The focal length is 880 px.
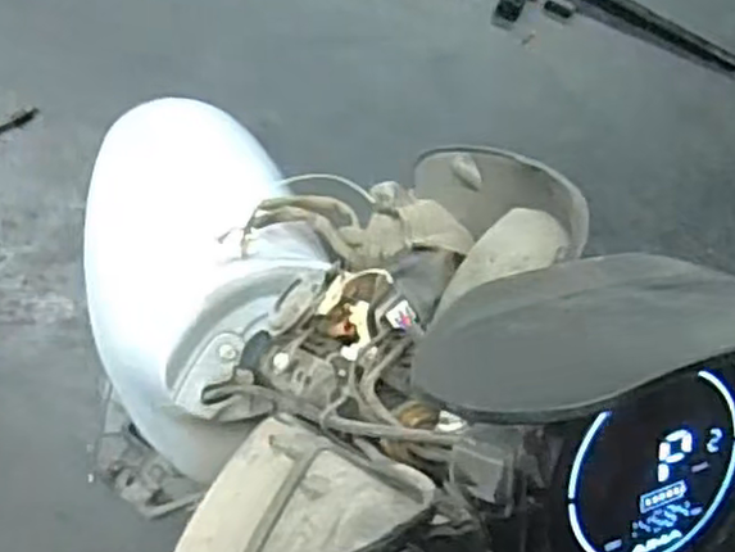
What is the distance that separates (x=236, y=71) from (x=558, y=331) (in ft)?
3.845

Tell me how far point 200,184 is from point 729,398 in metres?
0.693

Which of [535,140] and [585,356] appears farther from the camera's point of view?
[535,140]

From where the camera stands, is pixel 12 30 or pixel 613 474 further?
pixel 12 30

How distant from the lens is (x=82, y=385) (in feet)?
4.272

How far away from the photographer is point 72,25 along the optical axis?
132.9 cm

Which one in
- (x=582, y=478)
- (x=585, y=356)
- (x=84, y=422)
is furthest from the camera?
(x=84, y=422)

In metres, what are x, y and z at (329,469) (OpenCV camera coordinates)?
(-0.021, 0.113, 0.518)

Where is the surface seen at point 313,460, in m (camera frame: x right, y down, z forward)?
(-0.032, 0.112, 0.539)

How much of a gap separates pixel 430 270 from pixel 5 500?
3.199 feet

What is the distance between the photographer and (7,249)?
129.7cm

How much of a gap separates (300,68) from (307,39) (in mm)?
46

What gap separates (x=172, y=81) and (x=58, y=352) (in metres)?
0.434

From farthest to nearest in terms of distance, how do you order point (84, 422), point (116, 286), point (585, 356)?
point (84, 422)
point (116, 286)
point (585, 356)

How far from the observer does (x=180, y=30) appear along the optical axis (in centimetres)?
136.2

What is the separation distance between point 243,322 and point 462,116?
74.8 centimetres

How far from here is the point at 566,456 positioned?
0.305m

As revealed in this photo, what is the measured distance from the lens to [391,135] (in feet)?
4.622

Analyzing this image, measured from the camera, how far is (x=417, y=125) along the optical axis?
55.40 inches

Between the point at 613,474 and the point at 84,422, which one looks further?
the point at 84,422

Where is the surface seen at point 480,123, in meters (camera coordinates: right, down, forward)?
(0.181, -0.241, 1.387)

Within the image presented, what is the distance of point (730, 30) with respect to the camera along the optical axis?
53.59 inches

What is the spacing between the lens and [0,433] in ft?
4.240
